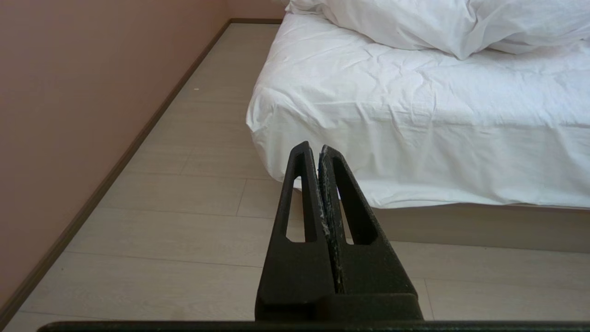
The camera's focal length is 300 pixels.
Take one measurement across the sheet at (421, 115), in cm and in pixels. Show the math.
Real span: about 39.7 cm
Endpoints: (413, 206), (428, 49)
Span in pixels = sqrt((428 - 413)^2 + (206 - 49)^2) = 158 px
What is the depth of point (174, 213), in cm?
110.9
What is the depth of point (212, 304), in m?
0.87
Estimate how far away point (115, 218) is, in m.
1.10
